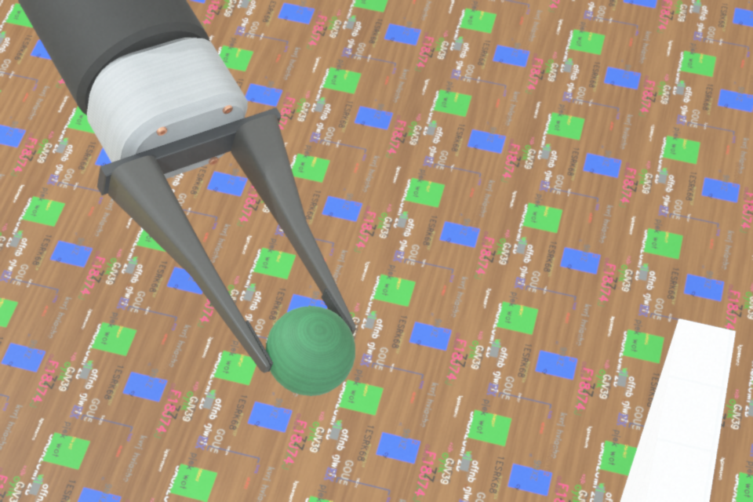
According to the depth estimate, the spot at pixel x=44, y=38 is 2 feet from the camera.
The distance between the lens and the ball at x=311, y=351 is 2 feet.
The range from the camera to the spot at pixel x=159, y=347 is 6 feet.
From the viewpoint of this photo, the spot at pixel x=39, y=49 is 7 feet away.
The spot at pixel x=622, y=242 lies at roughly 6 feet from the camera.
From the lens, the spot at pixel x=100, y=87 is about 2 feet away.
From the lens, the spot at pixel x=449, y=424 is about 6 feet away.
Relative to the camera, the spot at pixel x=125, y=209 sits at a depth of 2 feet.
